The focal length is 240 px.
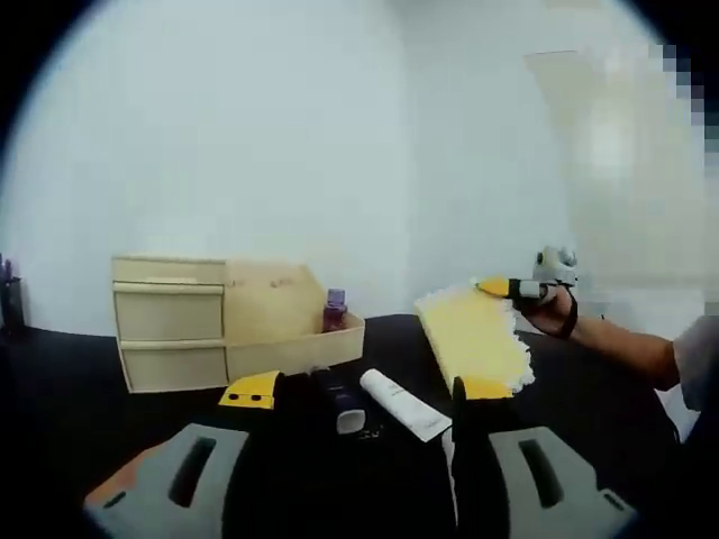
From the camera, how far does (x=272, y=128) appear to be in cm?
43.6

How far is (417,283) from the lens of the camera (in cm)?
76.7

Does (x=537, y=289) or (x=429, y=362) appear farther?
(x=429, y=362)

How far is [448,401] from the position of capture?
0.23m

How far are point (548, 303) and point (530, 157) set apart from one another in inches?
18.19

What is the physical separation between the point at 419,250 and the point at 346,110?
0.50 metres

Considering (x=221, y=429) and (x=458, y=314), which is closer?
(x=221, y=429)

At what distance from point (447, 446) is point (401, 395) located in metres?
0.08

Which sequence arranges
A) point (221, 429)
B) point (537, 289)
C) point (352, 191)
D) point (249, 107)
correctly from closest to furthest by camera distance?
point (221, 429), point (537, 289), point (249, 107), point (352, 191)

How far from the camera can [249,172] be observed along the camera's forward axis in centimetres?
41.7

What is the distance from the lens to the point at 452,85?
628 mm

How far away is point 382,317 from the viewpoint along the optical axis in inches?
27.95

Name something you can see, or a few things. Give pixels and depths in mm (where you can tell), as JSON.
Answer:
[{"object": "yellow cloth", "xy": [475, 337]}, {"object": "table", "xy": [67, 404]}, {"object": "drawer", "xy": [298, 344], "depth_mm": 288}, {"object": "white tube", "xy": [402, 404], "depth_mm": 208}, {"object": "dark bottle", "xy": [340, 400], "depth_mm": 193}, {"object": "purple bottle", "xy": [335, 310], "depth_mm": 364}]

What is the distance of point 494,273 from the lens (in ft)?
1.94

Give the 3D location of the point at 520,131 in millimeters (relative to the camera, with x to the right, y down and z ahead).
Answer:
(463, -407, 500)

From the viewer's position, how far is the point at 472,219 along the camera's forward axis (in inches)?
24.99

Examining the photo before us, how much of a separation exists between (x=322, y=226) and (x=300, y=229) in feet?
0.21

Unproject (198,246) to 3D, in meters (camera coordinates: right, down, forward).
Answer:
(-0.306, -0.043, 0.360)
